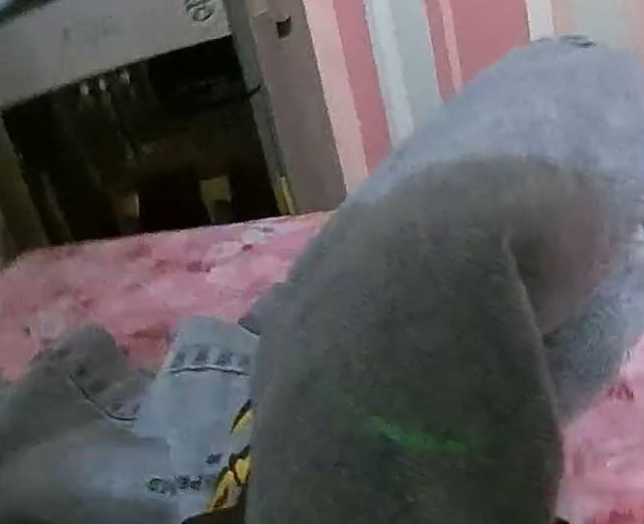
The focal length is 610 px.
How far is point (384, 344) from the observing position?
7.8 centimetres

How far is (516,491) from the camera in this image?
7.2 centimetres

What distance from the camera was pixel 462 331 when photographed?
7.6 centimetres

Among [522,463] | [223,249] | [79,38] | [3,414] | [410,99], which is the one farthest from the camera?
[410,99]

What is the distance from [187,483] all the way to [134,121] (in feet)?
1.78

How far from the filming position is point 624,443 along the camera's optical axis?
25.0cm

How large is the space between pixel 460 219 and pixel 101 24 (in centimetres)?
67.2

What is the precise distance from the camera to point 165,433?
285 mm

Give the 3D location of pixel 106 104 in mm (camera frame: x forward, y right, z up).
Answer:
(689, -260, 190)

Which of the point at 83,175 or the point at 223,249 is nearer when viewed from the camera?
the point at 223,249

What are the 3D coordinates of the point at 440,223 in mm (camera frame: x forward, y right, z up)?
(82, 16, 5)

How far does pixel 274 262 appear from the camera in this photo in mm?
505

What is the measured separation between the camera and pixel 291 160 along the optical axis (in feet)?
2.50

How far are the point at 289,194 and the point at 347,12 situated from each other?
0.34 meters

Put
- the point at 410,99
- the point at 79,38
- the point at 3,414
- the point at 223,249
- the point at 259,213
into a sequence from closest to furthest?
the point at 3,414 → the point at 223,249 → the point at 79,38 → the point at 259,213 → the point at 410,99

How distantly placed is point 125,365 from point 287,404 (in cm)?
29.4

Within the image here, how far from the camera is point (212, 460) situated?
26.1cm

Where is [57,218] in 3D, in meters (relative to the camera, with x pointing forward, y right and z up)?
(0.798, -0.370, 0.065)

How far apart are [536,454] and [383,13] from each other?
90.4 cm

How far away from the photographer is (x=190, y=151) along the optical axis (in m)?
0.72

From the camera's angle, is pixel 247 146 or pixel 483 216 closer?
pixel 483 216

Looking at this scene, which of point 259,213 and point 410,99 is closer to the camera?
point 259,213

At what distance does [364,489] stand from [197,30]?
632mm
